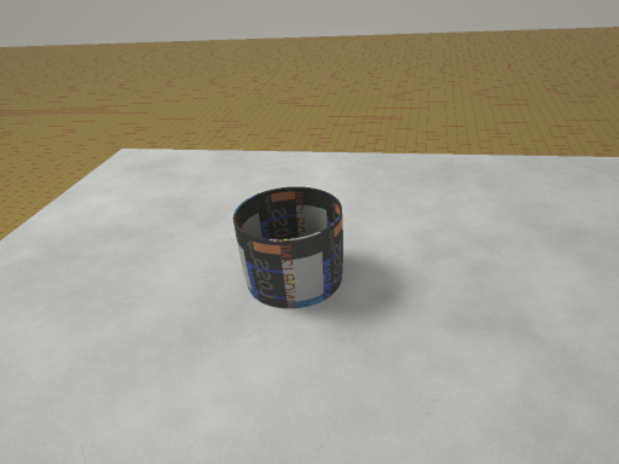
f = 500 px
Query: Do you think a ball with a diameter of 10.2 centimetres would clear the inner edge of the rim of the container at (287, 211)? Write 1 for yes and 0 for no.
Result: 0
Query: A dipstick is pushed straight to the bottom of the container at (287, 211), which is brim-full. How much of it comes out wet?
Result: 3.9 centimetres
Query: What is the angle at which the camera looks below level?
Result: 32 degrees
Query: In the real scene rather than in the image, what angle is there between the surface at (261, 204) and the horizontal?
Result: 90 degrees
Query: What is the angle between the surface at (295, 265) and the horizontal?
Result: 89 degrees
